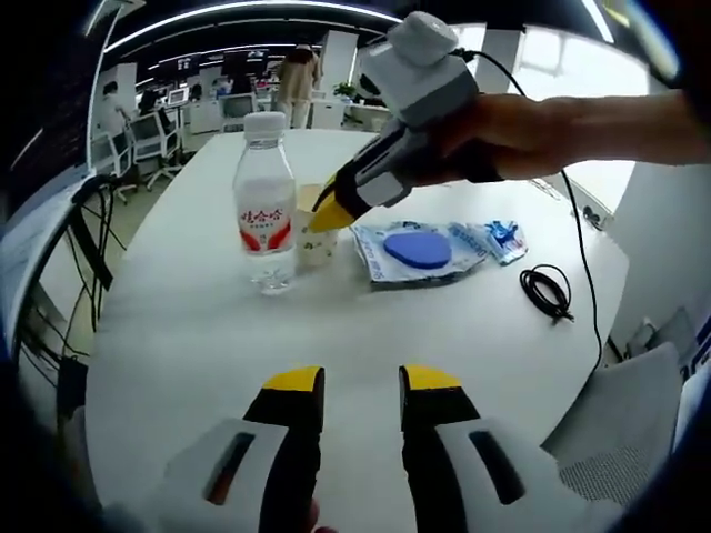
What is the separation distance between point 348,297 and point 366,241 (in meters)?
0.08

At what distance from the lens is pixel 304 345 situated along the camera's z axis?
19.7 cm

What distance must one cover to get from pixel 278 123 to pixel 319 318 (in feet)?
0.57

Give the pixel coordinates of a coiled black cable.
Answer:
(547, 291)

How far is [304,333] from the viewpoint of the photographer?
207mm

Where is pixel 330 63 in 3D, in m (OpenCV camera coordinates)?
(-0.768, -4.749, 4.002)

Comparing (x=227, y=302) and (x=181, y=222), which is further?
(x=181, y=222)

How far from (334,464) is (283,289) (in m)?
0.17

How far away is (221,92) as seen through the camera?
343.4 cm

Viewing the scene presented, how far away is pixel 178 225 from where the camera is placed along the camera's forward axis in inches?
11.21

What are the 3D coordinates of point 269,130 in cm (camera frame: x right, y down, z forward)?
(-6.5, -9.3, 13.5)

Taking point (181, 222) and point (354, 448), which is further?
point (181, 222)

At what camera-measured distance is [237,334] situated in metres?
0.19

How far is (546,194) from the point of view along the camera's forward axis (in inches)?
39.70

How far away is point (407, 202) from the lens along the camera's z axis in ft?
1.48

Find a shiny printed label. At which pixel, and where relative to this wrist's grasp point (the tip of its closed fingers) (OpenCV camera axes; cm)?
(266, 229), offset (-7.5, -7.9, 5.2)

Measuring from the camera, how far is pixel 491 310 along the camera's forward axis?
0.881ft

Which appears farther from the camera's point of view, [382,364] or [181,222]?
[181,222]

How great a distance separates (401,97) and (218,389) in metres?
0.26
